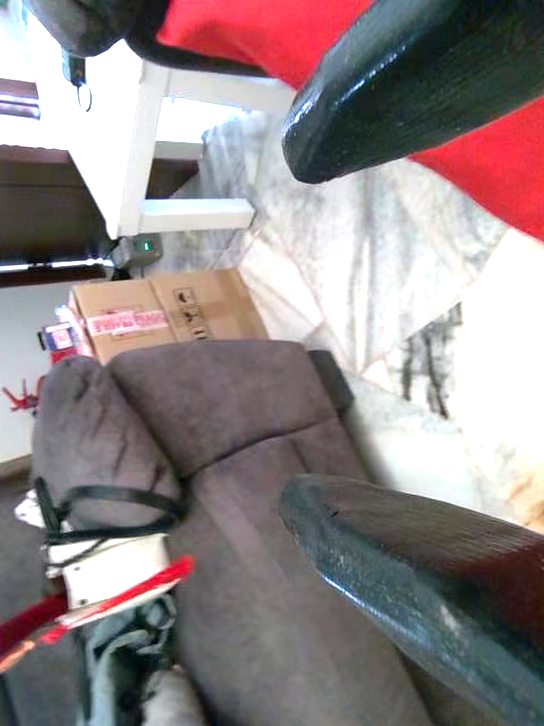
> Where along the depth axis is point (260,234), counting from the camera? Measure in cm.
about 107.7cm
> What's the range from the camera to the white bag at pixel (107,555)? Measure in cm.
about 73.2cm
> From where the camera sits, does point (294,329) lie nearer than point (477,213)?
no
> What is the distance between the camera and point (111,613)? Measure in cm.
about 71.8cm
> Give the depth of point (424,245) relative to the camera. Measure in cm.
about 76.1cm
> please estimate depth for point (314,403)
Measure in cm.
about 86.7cm
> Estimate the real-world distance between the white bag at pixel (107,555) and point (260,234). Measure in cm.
about 74.2cm
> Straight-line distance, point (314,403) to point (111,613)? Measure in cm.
about 48.5cm
